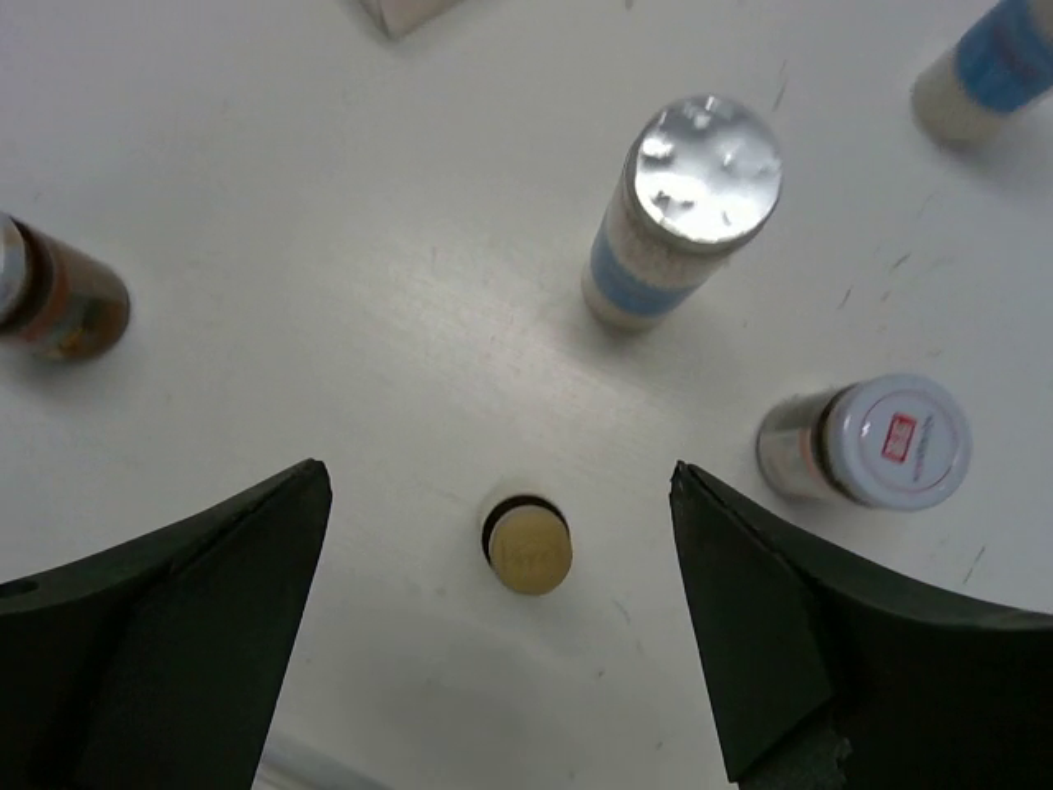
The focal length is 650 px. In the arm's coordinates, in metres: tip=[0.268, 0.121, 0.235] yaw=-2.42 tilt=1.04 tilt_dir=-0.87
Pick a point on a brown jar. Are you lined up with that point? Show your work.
Brown jar: pixel (63, 303)
Spot straight below the gripper: (501, 491)
Gap right in the image ~ -0.219 m
Gap up in the image ~ 0.089 m
Image right, in the arm's axes = (cos(yaw), sin(yaw)) = (cos(-2.42), sin(-2.42)) = (-0.751, -0.661)
Image up, in the arm's axes = (-sin(yaw), cos(yaw)) = (0.661, -0.751)
Move = gap right * image right + gap up * image up = -0.219 * (-0.751, -0.661) + 0.089 * (0.661, -0.751) = (0.223, 0.078) m
New position = tip + move = (0.268, 0.121) + (0.223, 0.078) = (0.491, 0.199) m
Length of the move = sqrt(0.223**2 + 0.078**2) = 0.236 m
Lined up (within 0.02 m)? 0.236 >= 0.02, so no
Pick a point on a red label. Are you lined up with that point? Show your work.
Red label: pixel (900, 428)
Spot straight below the gripper: (501, 491)
Gap right in the image ~ 0.178 m
Gap up in the image ~ 0.027 m
Image right, in the arm's axes = (cos(yaw), sin(yaw)) = (cos(-2.42), sin(-2.42)) = (-0.751, -0.661)
Image up, in the arm's axes = (-sin(yaw), cos(yaw)) = (0.661, -0.751)
Move = gap right * image right + gap up * image up = 0.178 * (-0.751, -0.661) + 0.027 * (0.661, -0.751) = (-0.116, -0.138) m
New position = tip + move = (0.268, 0.121) + (-0.116, -0.138) = (0.152, -0.017) m
Length of the move = sqrt((-0.116)**2 + (-0.138)**2) = 0.180 m
Lined up (within 0.02 m)? 0.180 >= 0.02, so no
